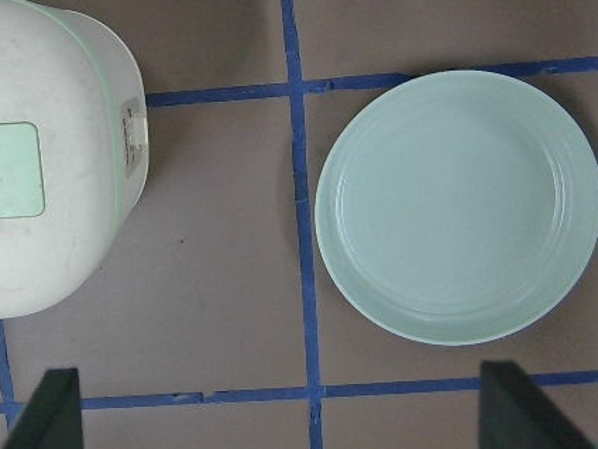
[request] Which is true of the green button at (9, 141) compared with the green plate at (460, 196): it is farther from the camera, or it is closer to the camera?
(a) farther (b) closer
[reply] b
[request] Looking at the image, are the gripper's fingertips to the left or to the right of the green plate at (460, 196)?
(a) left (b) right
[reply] a
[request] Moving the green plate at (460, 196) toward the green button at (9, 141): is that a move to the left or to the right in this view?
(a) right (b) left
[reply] b
